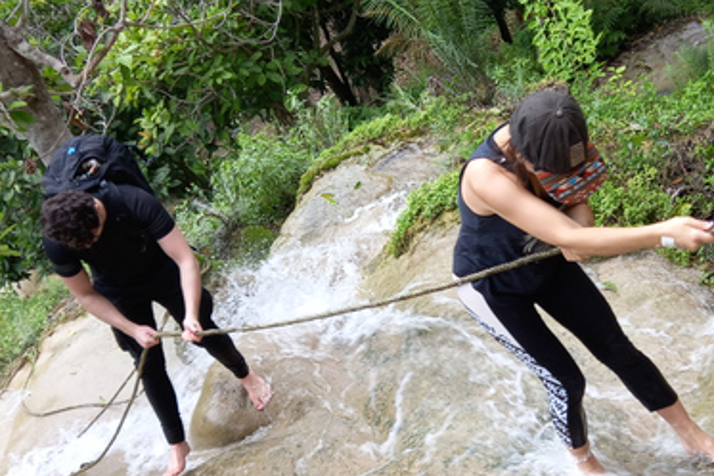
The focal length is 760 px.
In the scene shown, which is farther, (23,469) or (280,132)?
(280,132)

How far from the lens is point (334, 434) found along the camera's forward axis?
418 centimetres

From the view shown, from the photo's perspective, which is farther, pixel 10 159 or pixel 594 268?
pixel 10 159

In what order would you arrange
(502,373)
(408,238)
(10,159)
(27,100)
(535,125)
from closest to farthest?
(535,125) → (502,373) → (27,100) → (408,238) → (10,159)

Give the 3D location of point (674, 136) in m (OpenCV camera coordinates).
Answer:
(2.18, -0.68, 5.21)

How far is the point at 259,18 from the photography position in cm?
867

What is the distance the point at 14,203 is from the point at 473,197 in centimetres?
591

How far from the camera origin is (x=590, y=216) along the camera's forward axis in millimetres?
2600

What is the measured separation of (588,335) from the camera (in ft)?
9.27

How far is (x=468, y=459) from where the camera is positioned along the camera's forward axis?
3.43 m

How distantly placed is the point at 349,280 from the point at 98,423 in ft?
7.95

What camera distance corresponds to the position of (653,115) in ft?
17.9

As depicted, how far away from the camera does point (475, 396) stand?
397 cm

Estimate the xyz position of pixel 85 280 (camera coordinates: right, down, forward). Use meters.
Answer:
(-1.33, 0.22, 3.80)

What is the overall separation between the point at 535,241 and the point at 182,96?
678 centimetres

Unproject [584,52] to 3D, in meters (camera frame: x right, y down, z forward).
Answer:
(1.87, -1.49, 6.34)

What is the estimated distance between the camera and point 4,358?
10169 mm

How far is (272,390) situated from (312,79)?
5997 millimetres

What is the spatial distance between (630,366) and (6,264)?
7.55 m

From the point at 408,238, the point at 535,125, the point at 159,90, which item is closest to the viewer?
the point at 535,125

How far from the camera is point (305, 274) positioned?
22.1 feet

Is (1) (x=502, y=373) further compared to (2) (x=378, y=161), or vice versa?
(2) (x=378, y=161)

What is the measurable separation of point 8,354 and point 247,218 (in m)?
4.40
